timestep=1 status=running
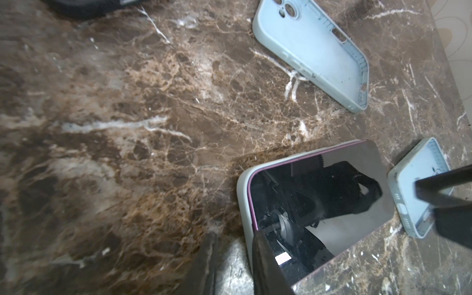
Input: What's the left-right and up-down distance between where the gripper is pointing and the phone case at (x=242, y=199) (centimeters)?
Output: 0.6 centimetres right, 1.6 centimetres up
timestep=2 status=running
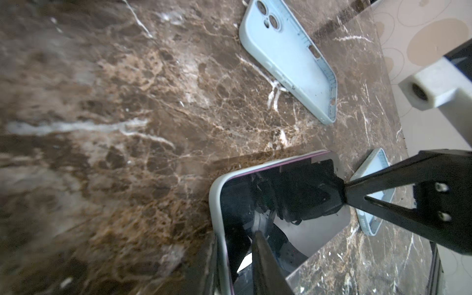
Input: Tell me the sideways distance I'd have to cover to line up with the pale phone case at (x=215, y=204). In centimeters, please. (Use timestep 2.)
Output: 0.9 centimetres left
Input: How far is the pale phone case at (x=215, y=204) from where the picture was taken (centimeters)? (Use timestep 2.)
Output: 9.2 centimetres
